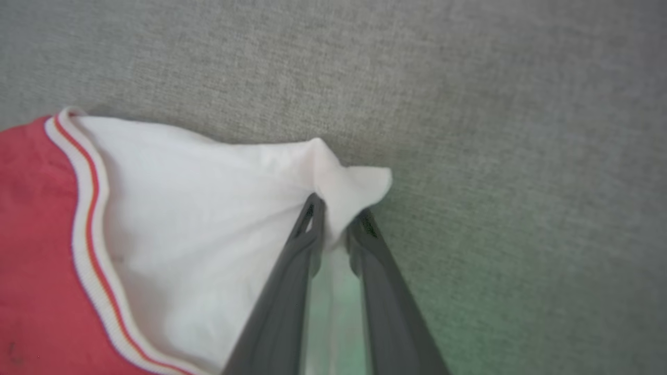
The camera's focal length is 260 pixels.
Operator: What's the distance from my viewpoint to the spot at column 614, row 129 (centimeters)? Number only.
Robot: 8
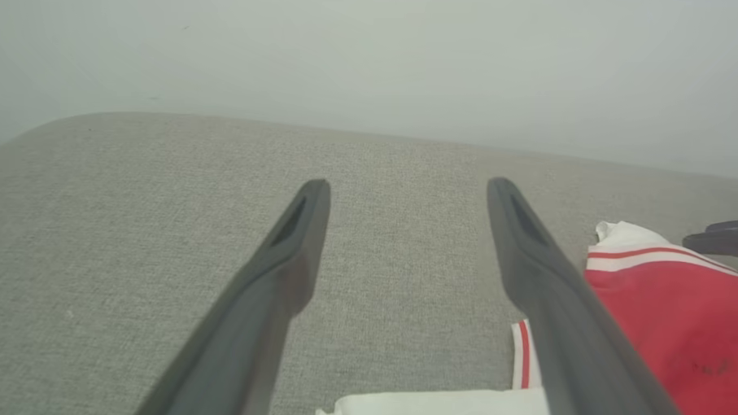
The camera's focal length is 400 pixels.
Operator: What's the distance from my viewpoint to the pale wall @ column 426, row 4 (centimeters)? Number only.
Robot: 49
